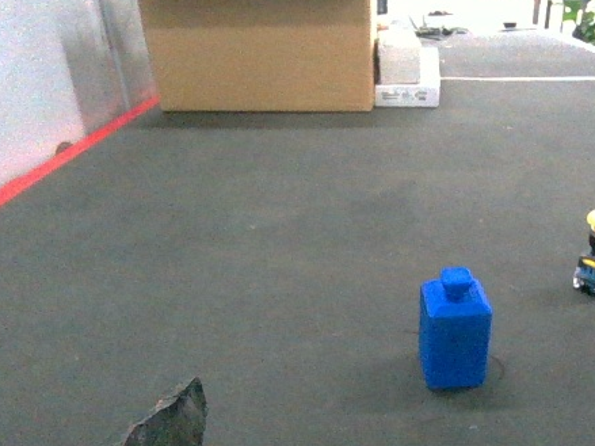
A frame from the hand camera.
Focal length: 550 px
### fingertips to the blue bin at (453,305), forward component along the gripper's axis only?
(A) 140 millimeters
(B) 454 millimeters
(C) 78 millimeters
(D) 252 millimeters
(D) 252 millimeters

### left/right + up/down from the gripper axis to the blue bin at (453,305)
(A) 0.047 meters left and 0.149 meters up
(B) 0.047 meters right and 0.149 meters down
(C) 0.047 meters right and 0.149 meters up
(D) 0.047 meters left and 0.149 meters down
(B) 0.047 meters right and 0.149 meters down

